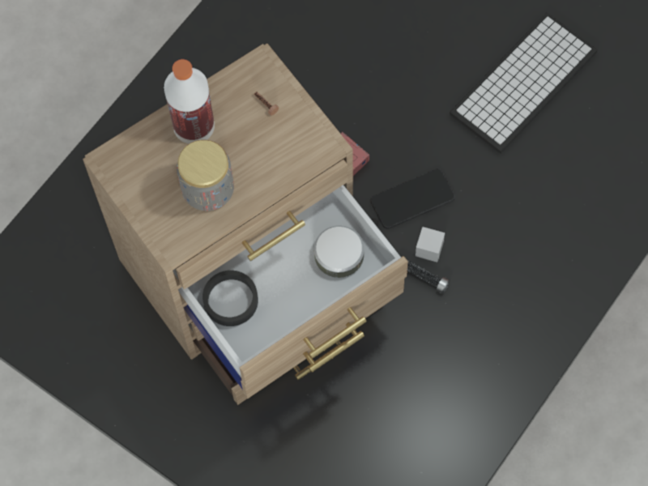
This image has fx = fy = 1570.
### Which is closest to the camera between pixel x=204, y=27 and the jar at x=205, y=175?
jar at x=205, y=175

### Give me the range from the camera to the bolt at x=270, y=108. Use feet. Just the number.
8.5

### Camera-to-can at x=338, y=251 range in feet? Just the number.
8.7

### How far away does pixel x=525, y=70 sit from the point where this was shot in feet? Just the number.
10.2

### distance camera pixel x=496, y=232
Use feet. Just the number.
9.8

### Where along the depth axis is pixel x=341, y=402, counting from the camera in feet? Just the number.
9.4

